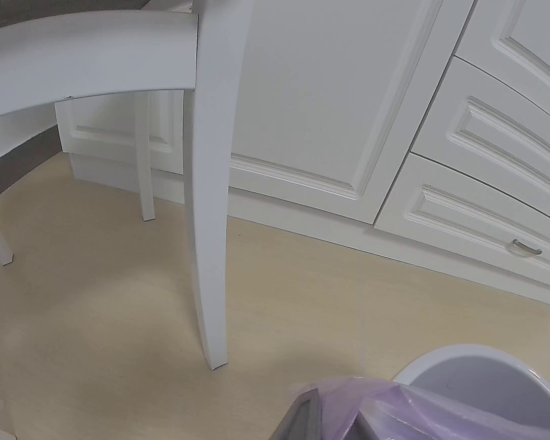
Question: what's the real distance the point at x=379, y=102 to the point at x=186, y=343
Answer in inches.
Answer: 19.2 in

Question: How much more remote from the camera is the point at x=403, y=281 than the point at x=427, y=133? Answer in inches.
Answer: 5.2 in

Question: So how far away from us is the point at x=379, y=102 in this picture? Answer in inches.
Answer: 15.9 in

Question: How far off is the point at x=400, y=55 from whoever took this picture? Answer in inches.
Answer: 13.8 in

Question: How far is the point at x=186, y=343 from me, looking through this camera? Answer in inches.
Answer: 14.1 in

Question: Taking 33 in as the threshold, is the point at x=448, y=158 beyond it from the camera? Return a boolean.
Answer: false

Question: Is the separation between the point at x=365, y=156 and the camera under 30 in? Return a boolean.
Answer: true

